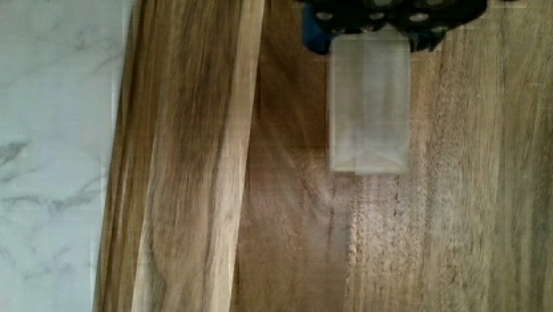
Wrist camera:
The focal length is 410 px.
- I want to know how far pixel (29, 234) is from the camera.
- 30.2 centimeters.
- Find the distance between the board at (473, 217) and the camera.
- 25.9 centimeters.
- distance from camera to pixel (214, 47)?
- 27.8 centimeters.
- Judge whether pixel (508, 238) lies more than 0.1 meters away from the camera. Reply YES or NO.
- YES.
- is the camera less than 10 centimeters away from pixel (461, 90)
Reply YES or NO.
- NO.
